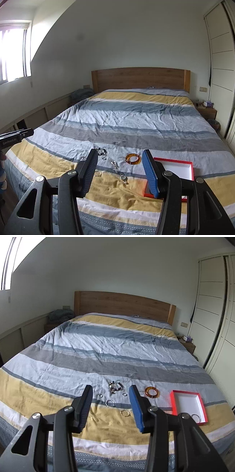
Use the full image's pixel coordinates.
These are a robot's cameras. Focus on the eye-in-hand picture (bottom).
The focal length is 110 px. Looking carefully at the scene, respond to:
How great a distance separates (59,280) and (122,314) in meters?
1.413

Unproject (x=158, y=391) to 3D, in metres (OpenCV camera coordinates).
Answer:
(0.229, 0.200, 0.560)

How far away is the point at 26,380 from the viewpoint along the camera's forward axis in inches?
17.18

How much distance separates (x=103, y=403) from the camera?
45.2cm

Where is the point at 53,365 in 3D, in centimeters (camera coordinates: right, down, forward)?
(-39.5, 6.5, 60.3)

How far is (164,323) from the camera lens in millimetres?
1750

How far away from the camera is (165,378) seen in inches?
25.96

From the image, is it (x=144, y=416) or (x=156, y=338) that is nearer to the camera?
(x=144, y=416)

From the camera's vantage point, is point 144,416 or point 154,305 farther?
point 154,305

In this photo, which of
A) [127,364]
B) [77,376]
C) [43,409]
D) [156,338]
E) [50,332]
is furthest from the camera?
[156,338]

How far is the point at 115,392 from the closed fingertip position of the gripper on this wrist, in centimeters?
41.6

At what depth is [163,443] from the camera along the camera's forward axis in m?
0.044

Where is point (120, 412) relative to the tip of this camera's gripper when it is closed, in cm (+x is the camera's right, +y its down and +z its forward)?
(2.2, 20.2, 29.3)

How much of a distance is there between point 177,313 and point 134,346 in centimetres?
149.7

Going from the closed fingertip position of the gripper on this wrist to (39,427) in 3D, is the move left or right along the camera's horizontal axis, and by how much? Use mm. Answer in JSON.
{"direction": "left", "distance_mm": 46}

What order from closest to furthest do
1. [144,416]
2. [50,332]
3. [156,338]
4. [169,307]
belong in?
[144,416], [50,332], [156,338], [169,307]

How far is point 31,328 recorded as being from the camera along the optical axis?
131.5 cm

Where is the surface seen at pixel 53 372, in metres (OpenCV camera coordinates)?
(-0.364, 0.100, 0.552)

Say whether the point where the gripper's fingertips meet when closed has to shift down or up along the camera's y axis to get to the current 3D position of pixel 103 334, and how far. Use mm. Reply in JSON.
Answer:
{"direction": "up", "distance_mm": 259}

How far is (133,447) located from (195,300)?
2.542 m

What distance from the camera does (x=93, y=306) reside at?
71.42 inches

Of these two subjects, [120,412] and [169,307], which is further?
[169,307]

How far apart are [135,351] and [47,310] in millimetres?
1743

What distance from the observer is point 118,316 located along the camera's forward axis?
1.632 metres

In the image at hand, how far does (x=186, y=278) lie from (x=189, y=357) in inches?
67.55

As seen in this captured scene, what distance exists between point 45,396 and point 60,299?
202.4 cm

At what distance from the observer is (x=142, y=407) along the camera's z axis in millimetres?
82
